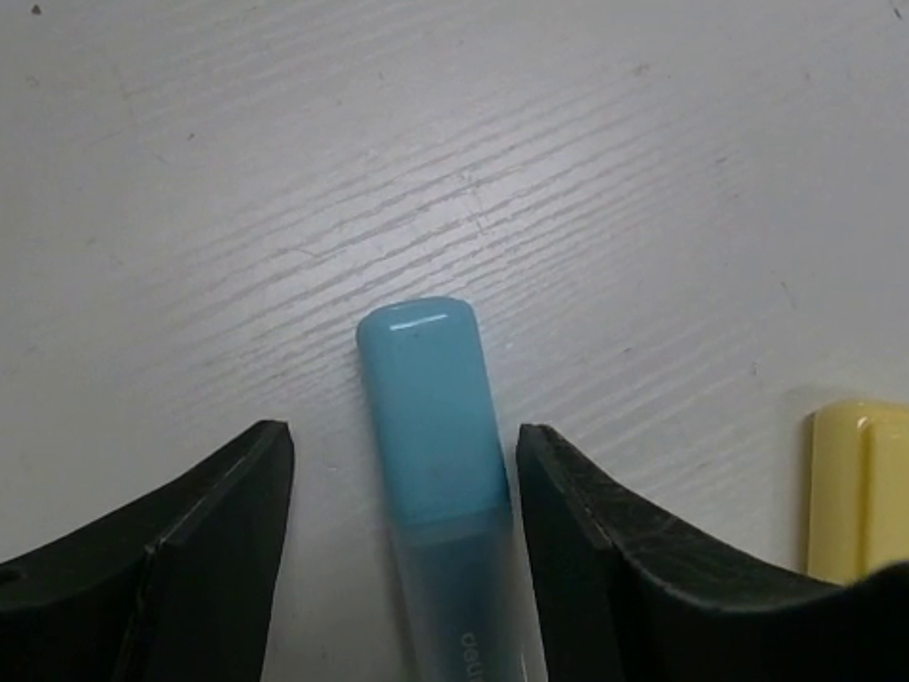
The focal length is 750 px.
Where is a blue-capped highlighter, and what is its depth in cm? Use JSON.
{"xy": [422, 363], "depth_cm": 13.9}
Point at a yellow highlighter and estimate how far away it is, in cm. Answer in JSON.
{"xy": [877, 451], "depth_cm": 14.9}
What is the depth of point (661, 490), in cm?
15.7
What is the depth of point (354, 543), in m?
0.151
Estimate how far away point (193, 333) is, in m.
0.153
